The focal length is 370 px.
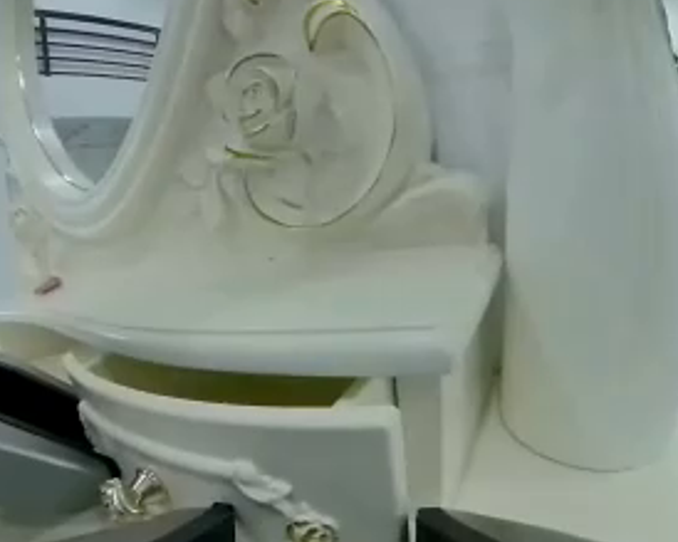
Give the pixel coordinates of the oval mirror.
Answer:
(122,8)

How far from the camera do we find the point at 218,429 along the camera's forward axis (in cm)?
8.7

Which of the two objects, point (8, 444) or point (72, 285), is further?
point (72, 285)

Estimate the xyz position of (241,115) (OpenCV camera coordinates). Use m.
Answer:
(-0.057, -0.094, 0.215)

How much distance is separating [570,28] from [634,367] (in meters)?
0.14

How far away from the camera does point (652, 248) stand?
11.9cm

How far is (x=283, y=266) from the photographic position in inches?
8.75

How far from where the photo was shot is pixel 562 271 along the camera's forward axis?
14.4 cm

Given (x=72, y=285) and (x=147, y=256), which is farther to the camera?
(x=72, y=285)

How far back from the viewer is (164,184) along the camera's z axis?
0.956 feet

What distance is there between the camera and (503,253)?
7.24 inches

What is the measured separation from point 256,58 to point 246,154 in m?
0.06

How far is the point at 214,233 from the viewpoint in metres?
0.28

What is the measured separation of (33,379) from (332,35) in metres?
0.25

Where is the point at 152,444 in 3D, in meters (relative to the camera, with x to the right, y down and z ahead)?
(-0.057, 0.051, 0.097)

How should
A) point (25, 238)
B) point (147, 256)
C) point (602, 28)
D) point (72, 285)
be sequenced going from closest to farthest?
point (602, 28)
point (147, 256)
point (72, 285)
point (25, 238)

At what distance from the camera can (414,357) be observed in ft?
0.28

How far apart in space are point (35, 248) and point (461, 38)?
0.59m
